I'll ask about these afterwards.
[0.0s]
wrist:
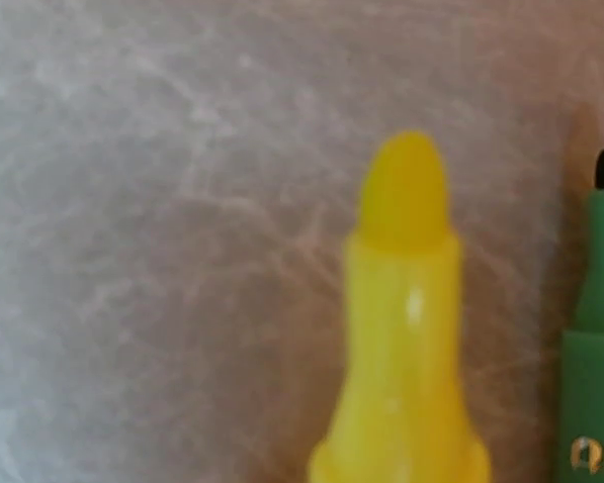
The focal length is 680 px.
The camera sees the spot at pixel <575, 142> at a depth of 94 mm.
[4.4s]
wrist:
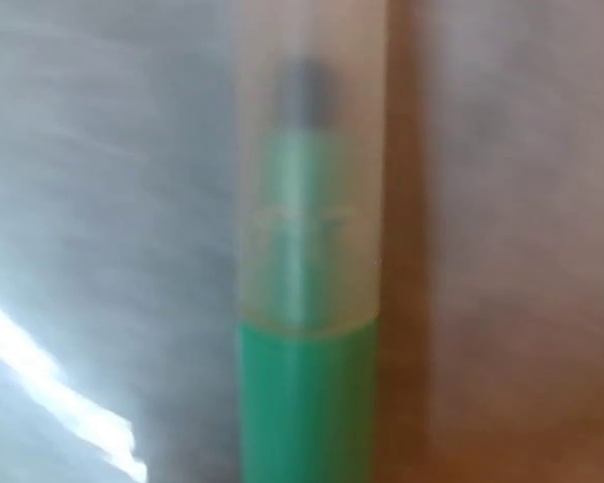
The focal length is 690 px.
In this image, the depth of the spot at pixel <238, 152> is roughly 76 mm.
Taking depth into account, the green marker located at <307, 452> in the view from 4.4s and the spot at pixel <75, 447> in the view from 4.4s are 35 mm apart.
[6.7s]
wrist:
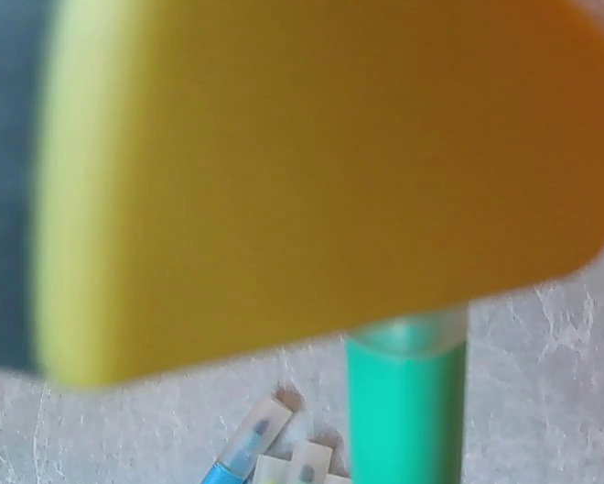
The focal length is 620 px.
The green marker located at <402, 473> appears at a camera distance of 69 mm.
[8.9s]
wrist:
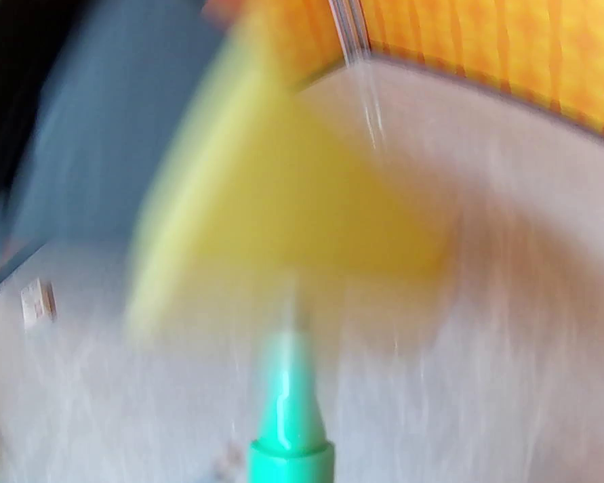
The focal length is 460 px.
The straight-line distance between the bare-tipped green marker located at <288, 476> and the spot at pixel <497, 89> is 586 mm.
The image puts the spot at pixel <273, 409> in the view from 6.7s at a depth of 257 mm.
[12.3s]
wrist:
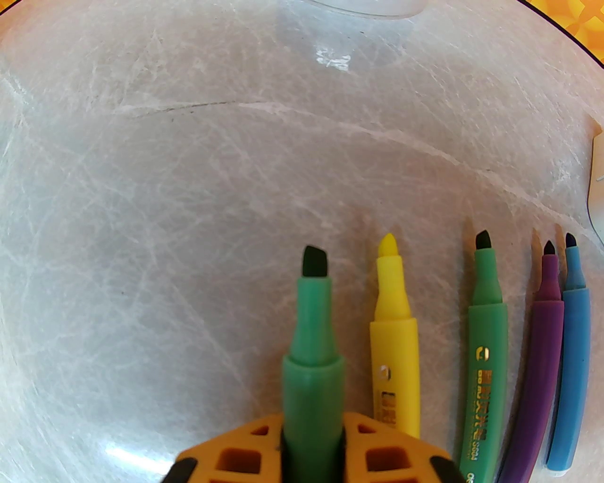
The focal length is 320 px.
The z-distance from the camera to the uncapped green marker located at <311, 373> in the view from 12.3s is 66 mm.
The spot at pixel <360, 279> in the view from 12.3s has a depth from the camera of 102 mm.
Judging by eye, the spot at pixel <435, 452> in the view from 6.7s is 69 mm from the camera.
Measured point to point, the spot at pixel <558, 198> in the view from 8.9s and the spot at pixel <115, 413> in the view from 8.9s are 430 mm apart.
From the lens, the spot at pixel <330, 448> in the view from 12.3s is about 68 mm away.
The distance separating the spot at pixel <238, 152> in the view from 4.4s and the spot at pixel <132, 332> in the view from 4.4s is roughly 27 mm.
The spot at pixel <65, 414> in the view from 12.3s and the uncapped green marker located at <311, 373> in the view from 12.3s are 105 mm apart.
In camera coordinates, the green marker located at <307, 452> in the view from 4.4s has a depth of 73 mm.
